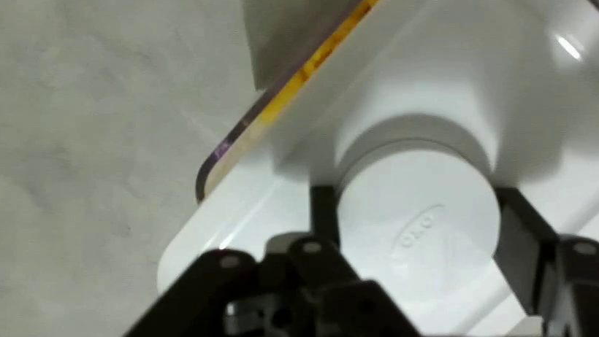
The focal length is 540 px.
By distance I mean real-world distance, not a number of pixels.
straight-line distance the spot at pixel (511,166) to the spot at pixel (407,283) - 2.1 inches
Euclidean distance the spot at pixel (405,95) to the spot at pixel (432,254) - 2.0 inches
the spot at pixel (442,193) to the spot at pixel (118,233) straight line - 11.9 inches
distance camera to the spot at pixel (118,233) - 15.9 inches
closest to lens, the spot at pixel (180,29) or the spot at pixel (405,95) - the spot at pixel (405,95)
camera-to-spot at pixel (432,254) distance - 6.6 inches
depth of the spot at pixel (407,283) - 6.9 inches
